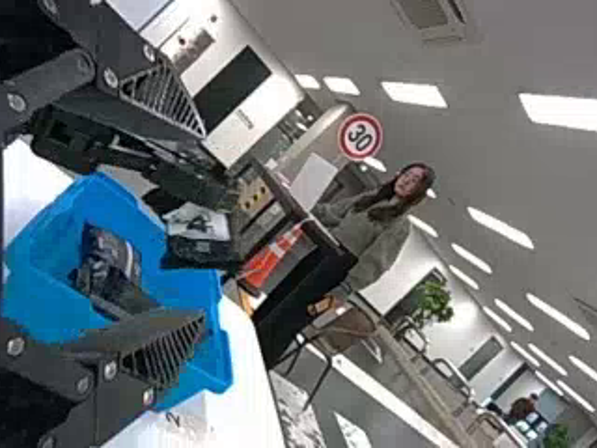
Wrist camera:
[request] the camera and point 303,114 more than 50 feet apart? True or false?
[reply] False
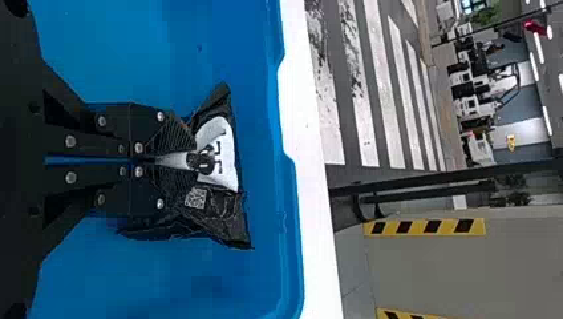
[request] the camera and point 340,31 more than 5.8 feet apart? True or false?
[reply] True
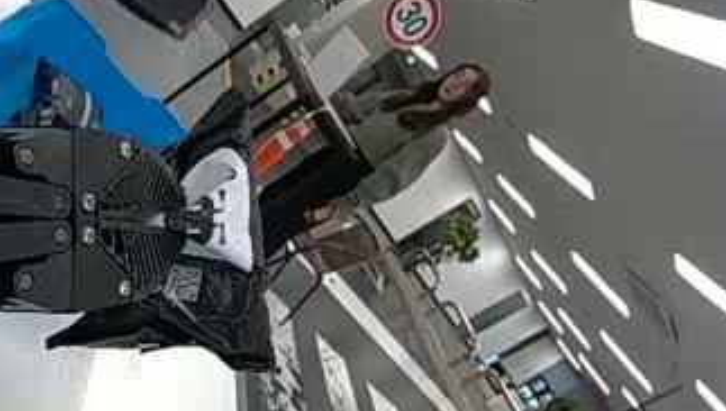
[request] the camera and point 428,131 more than 10 feet apart? True or false?
[reply] False
